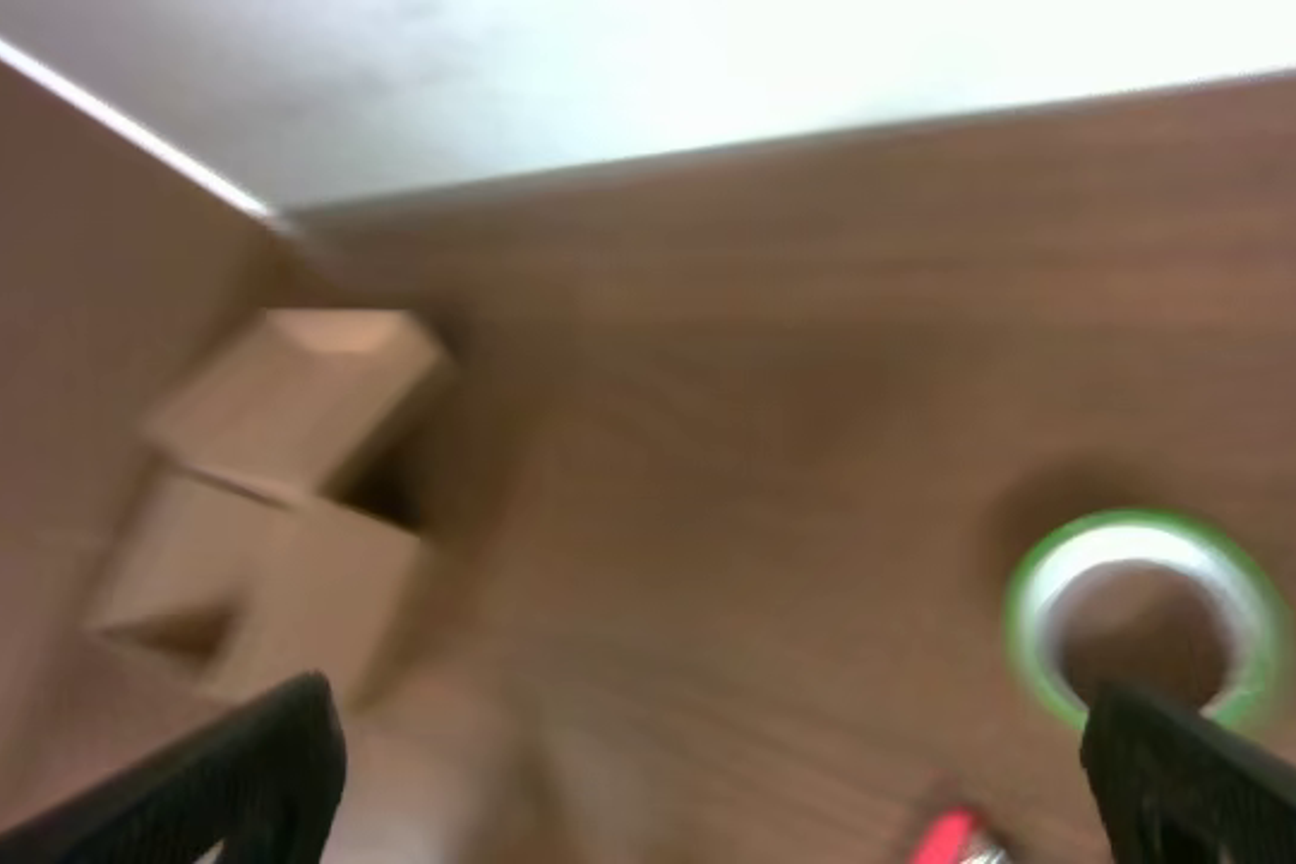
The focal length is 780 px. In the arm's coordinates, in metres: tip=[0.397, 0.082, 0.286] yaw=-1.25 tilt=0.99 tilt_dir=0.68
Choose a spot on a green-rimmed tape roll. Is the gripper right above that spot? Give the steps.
Green-rimmed tape roll: at (1114, 538)
Going straight down, the gripper lands at: (1049, 794)
Error right in the image ≈ 0.046 m
Error up in the image ≈ 0.094 m
Image right, in the arm's axes = (cos(yaw), sin(yaw)) = (cos(-1.25), sin(-1.25)) = (0.315, -0.949)
Image up, in the arm's axes = (-sin(yaw), cos(yaw)) = (0.949, 0.315)
Move = error right * image right + error up * image up = 0.046 * (0.315, -0.949) + 0.094 * (0.949, 0.315) = (0.104, -0.014) m
Target = tip + move = (0.397, 0.082) + (0.104, -0.014) = (0.501, 0.068) m
Distance to move = sqrt(0.104^2 + (-0.014)^2) = 0.105 m
Lined up (within 0.02 m)? 0.105 >= 0.02, so no
